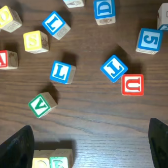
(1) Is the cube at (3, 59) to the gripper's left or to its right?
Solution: Left.
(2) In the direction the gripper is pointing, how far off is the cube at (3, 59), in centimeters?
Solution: 19.2 cm.
